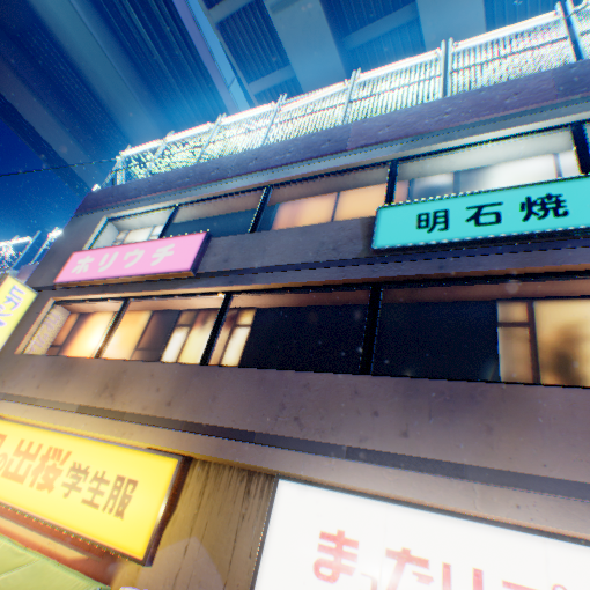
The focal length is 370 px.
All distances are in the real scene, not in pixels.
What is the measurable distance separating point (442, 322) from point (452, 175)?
10.7ft

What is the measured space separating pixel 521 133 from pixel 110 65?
874 inches

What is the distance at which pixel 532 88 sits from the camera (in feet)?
23.2

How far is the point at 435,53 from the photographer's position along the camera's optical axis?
9142 mm

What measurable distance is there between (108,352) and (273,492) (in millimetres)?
5432

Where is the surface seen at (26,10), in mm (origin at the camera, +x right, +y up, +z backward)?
(-14878, 15556, -20460)

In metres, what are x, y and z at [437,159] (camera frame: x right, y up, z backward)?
(2.63, 2.50, -7.37)

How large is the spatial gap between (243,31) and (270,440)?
20280 mm

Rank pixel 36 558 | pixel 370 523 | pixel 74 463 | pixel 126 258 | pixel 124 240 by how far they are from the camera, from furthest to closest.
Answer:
pixel 124 240, pixel 126 258, pixel 74 463, pixel 36 558, pixel 370 523

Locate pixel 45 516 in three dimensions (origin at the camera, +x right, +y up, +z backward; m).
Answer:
(-3.96, -3.53, -5.34)

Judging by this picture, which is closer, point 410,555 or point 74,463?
point 410,555

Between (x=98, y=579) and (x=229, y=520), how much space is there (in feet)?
6.88

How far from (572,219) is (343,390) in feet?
12.0

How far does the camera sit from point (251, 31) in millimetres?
18613

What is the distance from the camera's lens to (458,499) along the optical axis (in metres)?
3.70

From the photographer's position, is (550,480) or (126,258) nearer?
(550,480)

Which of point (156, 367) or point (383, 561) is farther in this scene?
point (156, 367)

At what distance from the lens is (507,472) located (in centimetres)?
372

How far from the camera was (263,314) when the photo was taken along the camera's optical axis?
23.2 ft

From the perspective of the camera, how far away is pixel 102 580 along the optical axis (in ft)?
15.1

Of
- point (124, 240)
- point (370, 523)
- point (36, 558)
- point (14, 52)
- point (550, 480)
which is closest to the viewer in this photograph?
point (550, 480)

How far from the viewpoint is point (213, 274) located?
7.26m

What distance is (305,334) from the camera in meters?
6.41
